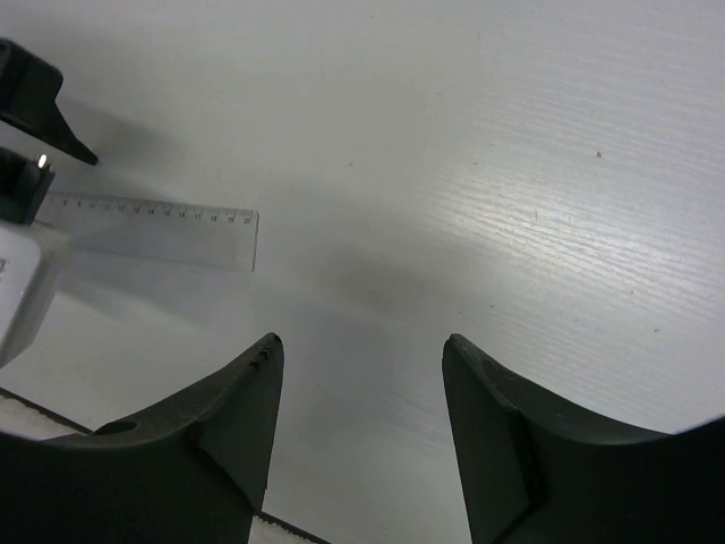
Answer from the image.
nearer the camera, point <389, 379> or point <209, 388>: point <209, 388>
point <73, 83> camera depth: 0.255 meters
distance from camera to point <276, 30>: 0.230 meters
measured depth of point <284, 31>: 0.229 meters
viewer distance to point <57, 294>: 0.267 meters
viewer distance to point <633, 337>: 0.205 meters
